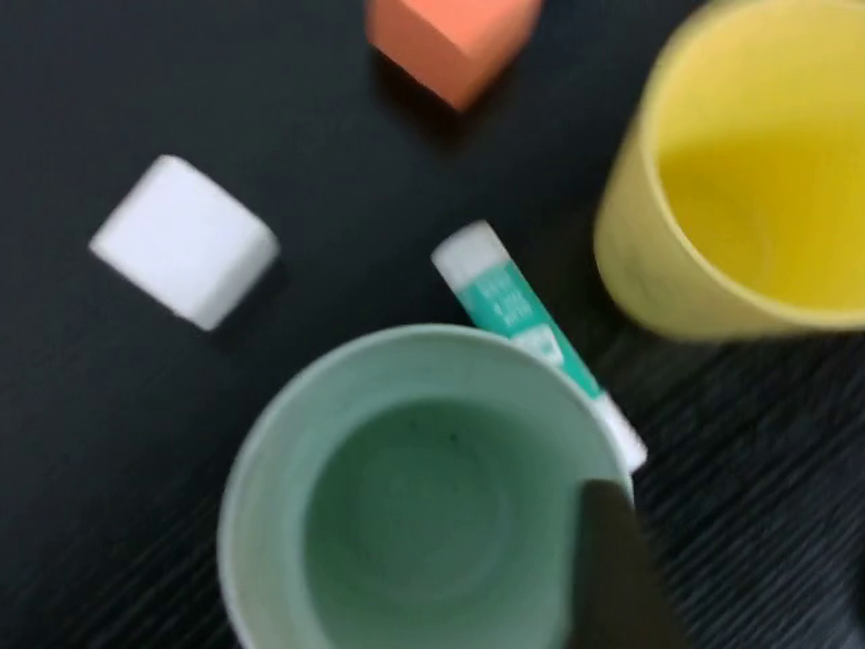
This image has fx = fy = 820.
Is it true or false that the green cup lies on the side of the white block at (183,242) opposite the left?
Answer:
true
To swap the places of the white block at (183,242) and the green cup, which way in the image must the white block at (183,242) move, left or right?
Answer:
right
